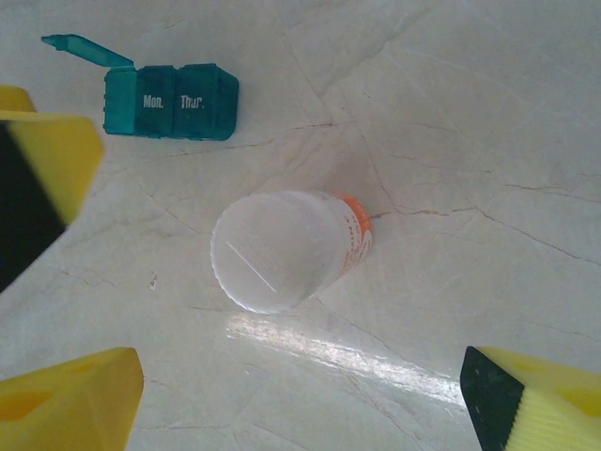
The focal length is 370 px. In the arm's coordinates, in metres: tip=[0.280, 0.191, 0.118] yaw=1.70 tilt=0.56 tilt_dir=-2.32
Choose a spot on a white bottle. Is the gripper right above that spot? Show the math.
White bottle: pixel (285, 249)
Going straight down, the gripper lands at: (377, 286)
Offset right in the image ≈ -0.015 m
Offset up in the image ≈ 0.027 m
Image right, in the arm's axes = (cos(yaw), sin(yaw)) = (cos(1.70), sin(1.70)) = (-0.129, 0.992)
Image up, in the arm's axes = (-sin(yaw), cos(yaw)) = (-0.992, -0.129)
Move = offset right × image right + offset up × image up = -0.015 × (-0.129, 0.992) + 0.027 × (-0.992, -0.129) = (-0.025, -0.018) m
Target = tip + move = (0.280, 0.191) + (-0.025, -0.018) = (0.255, 0.173) m
Distance to move = √((-0.025)² + (-0.018)²) = 0.031 m
Lined up (within 0.02 m)? 0.031 ≥ 0.02, so no
